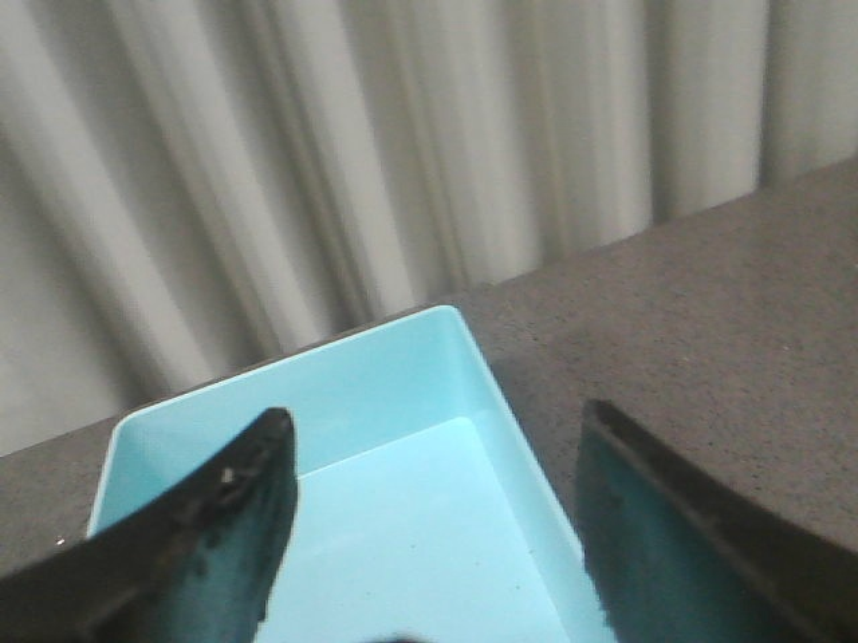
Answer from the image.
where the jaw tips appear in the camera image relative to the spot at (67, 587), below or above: Above
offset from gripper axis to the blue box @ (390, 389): Left: 24 millimeters, then down: 163 millimeters
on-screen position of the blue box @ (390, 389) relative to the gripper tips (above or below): Above
